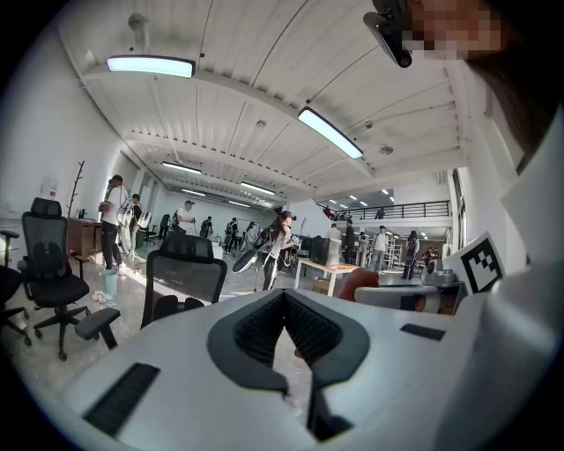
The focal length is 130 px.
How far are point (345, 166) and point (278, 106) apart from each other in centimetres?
203.0

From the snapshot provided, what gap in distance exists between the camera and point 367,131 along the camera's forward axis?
5.425 feet

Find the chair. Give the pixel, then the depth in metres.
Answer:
[180, 280], 0.669 metres

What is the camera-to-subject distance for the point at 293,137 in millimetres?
2208

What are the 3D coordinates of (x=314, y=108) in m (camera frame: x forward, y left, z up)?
(1.509, -0.454, 1.653)

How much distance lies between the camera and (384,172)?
241.5 cm

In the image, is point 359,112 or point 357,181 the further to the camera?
point 357,181

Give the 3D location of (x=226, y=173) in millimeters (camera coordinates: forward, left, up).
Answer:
(4145, 1901, 1755)

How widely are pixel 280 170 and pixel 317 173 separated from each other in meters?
1.025

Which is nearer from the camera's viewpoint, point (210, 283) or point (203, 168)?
point (210, 283)

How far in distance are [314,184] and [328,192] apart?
1.763 feet

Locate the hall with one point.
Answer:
[263, 242]

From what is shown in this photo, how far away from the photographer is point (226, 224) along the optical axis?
17.614 ft

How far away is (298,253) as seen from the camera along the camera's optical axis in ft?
13.911

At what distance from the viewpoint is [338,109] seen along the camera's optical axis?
142.5 cm

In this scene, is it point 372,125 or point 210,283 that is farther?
point 372,125

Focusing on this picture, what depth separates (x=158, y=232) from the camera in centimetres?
443.0

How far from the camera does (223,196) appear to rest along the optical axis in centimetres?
523.5

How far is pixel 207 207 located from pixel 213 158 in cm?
275.7
